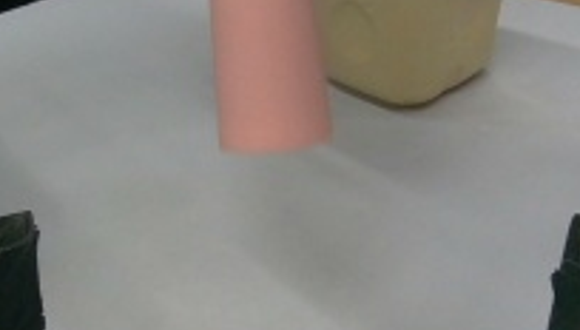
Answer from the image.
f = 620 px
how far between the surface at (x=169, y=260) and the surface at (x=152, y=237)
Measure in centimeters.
1.9
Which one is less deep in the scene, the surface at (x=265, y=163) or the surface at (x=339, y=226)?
surface at (x=339, y=226)
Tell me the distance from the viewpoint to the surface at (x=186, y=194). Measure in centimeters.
29.8
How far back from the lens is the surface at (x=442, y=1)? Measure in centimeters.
31.2
